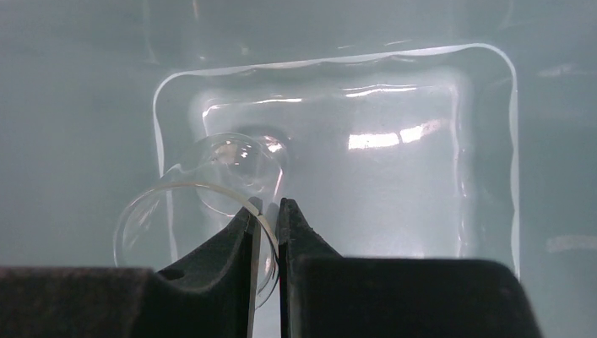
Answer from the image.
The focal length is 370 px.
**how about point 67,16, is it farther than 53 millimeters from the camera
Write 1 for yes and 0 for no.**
1

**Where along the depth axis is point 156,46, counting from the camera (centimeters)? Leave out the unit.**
14.0

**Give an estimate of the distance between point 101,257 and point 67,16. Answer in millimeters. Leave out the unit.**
88

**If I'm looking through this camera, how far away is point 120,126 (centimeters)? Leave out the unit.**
15.3

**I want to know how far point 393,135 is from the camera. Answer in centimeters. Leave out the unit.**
21.9

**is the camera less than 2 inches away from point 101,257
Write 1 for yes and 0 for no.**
0

